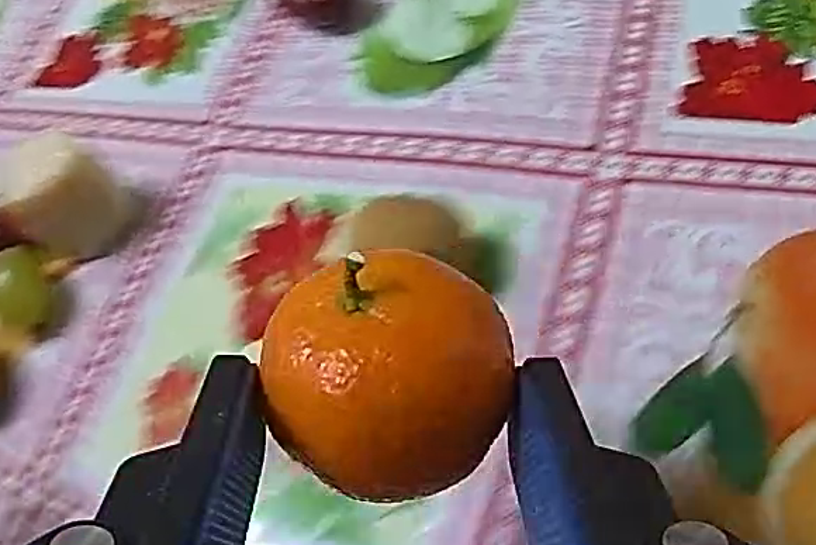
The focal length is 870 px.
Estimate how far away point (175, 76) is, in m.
0.294
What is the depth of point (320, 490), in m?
0.182
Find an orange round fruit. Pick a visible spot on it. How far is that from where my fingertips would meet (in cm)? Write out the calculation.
Where the fingertips would meet: at (386, 398), depth: about 12.9 cm
Orange round fruit: at (384, 355), depth: about 10.6 cm
Ahead = object depth - fingertip depth = 10.6 - 12.9 = -2.3 cm
Right of the fingertips: about 0.0 cm
Down from the fingertips: about -1.2 cm
Straight-line distance = sqrt(ahead^2 + right^2 + down^2) = sqrt((-2.3)^2 + 0.0^2 + (-1.2)^2) = 2.6 cm
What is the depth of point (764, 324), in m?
0.169
